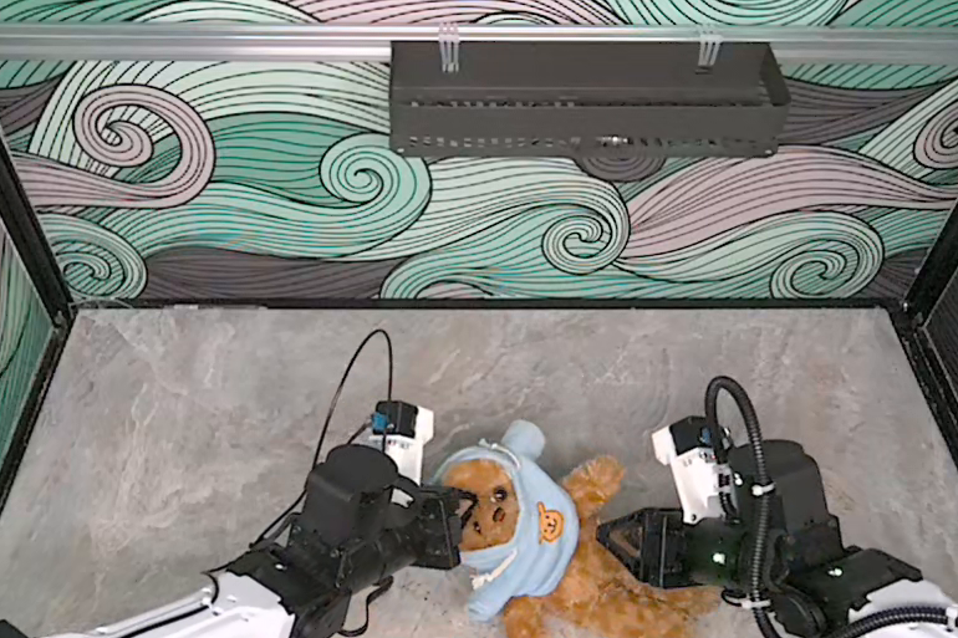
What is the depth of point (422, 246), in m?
1.207
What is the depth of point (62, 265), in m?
1.231
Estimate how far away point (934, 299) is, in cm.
123.6
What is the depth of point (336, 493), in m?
0.662
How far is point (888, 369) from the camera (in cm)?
116.6
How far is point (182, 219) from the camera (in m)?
1.163
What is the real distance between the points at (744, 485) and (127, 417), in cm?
75.5
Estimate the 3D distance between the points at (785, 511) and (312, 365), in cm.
67.2
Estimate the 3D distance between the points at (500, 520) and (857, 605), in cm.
32.9
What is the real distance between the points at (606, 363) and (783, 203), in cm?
30.4
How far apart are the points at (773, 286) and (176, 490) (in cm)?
83.8
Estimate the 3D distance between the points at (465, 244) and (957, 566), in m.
0.692
